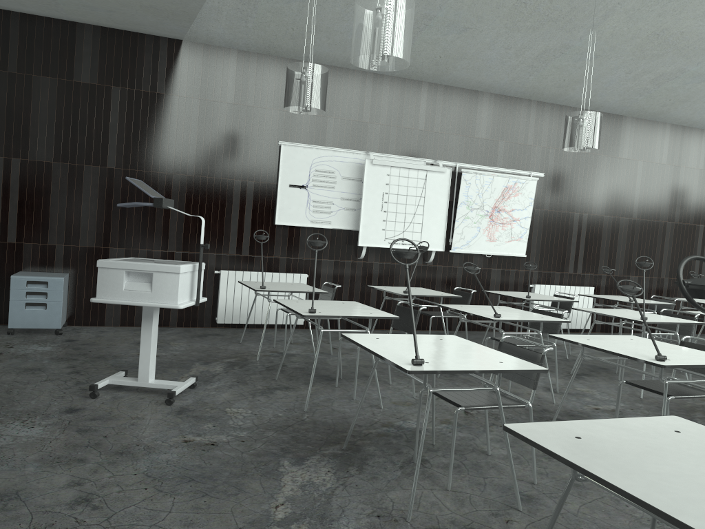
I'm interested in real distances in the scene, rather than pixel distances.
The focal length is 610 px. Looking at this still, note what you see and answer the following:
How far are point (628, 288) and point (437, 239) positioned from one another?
4.38 m

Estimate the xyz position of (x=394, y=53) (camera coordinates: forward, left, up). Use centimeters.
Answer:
(357, -25, 124)

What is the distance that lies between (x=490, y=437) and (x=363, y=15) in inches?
106

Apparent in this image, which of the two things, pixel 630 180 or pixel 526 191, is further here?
pixel 630 180

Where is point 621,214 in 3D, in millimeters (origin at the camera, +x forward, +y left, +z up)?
(9141, -4025, 747)

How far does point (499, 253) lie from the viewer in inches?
330

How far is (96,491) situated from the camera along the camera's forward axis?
8.82ft

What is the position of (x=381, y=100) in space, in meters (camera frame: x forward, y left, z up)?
(7.74, -0.36, 2.07)

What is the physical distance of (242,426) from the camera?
3704 millimetres

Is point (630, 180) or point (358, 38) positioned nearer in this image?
point (358, 38)

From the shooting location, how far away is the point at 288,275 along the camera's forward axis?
737 centimetres

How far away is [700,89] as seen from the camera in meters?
8.37

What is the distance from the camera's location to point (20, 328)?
632cm

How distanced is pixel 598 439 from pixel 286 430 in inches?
89.4

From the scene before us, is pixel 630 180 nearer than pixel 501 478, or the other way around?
pixel 501 478

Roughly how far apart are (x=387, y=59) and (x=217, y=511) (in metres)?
2.66

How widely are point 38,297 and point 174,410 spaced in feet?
9.66

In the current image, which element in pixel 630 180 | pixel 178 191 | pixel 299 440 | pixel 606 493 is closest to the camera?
pixel 606 493

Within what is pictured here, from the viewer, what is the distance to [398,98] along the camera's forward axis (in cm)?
782

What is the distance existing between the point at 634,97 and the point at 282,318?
5749 millimetres

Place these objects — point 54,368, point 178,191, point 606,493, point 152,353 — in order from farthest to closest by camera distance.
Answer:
point 178,191
point 54,368
point 152,353
point 606,493

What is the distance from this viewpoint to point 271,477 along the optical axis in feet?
9.75

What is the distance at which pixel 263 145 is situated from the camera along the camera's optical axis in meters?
7.25
